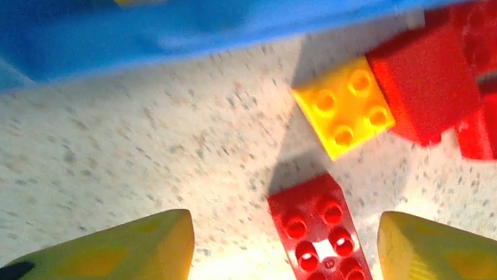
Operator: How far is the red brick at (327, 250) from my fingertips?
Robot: ~63 millimetres
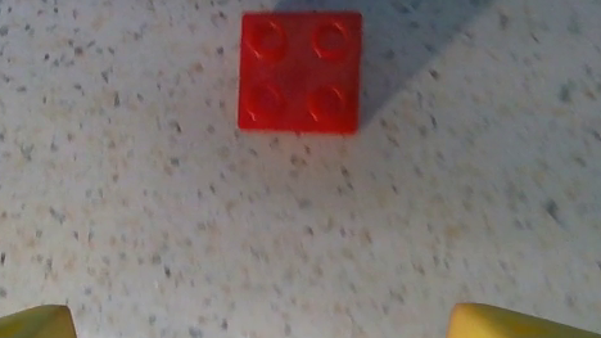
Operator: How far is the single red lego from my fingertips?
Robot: ~65 millimetres
